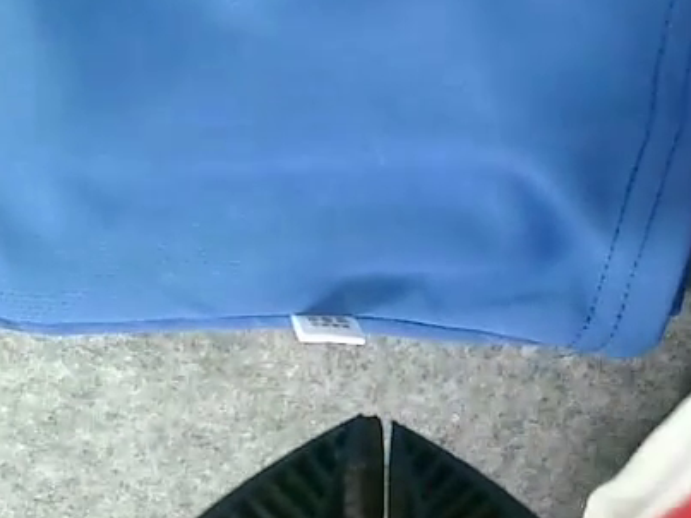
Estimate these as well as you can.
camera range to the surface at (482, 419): 21cm
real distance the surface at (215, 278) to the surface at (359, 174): 4cm
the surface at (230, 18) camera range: 16cm
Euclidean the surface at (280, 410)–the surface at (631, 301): 10cm
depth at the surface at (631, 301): 17cm
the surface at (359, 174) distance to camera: 16cm
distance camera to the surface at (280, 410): 22cm
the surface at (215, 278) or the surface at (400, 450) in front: the surface at (400, 450)
